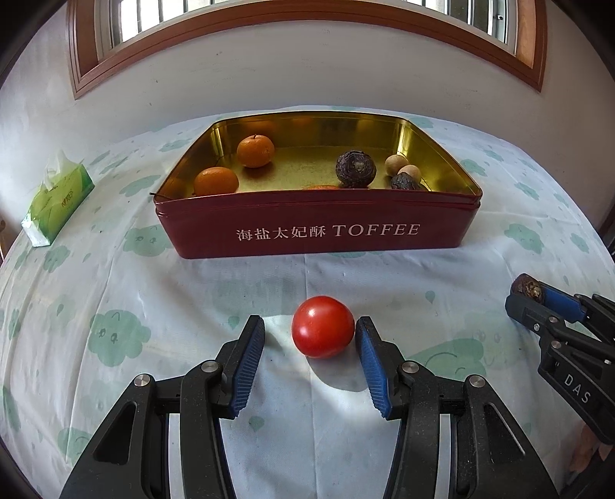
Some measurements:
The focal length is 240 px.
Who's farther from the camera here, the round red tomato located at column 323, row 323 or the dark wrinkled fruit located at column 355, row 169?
the dark wrinkled fruit
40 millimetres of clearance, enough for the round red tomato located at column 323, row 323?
yep
